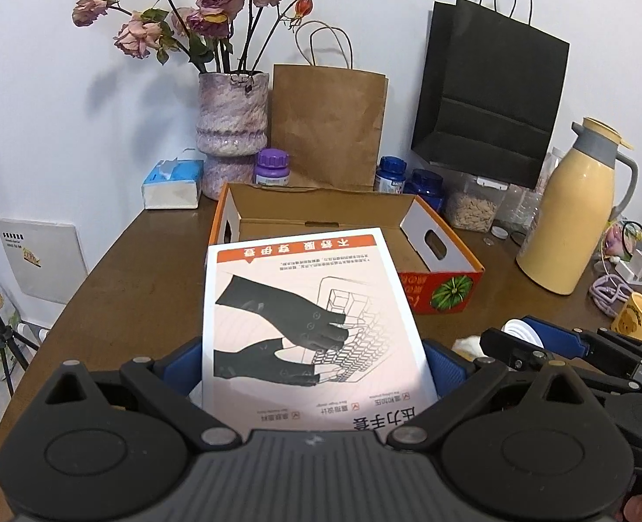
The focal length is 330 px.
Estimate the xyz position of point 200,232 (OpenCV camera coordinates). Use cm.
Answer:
(-18.8, -4.4, 48.5)

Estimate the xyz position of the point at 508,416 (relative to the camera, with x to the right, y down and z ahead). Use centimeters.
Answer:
(4.3, 3.5, 5.9)

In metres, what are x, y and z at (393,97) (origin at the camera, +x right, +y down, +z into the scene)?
(0.145, -0.323, 0.581)

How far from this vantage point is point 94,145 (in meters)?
0.602

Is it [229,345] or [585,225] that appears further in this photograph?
[585,225]

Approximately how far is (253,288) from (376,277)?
2.23 inches

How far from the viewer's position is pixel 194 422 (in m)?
0.062

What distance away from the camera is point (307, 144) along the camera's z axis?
56.5 cm

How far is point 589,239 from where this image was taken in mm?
418

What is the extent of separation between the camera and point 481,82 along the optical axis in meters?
0.459

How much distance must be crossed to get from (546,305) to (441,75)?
42.7cm

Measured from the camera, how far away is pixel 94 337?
0.286 metres

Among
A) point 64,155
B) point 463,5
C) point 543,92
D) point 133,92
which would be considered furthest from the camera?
point 64,155

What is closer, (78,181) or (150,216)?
(150,216)

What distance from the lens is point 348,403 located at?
0.374ft

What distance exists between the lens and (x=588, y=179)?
38.2 cm

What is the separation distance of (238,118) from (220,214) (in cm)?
19.9

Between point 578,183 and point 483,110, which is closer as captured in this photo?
point 578,183

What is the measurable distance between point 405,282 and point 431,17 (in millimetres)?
527

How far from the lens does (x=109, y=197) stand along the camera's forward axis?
68.2 centimetres

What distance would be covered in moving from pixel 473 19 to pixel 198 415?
2.078ft

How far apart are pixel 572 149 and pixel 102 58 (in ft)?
3.095

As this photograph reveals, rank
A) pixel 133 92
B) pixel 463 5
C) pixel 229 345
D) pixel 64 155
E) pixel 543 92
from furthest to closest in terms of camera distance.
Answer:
1. pixel 64 155
2. pixel 133 92
3. pixel 543 92
4. pixel 463 5
5. pixel 229 345
